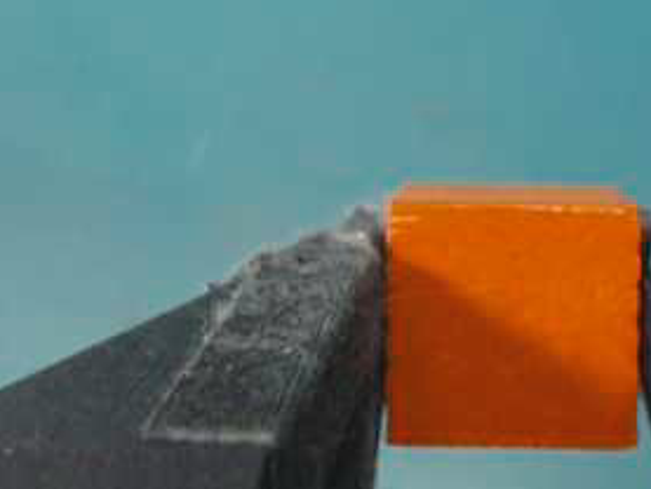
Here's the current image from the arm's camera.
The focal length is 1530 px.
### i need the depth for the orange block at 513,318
I'd say 5.3 inches.

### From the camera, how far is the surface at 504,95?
About 13.1 inches from the camera.

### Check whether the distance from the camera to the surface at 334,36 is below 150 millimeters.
no

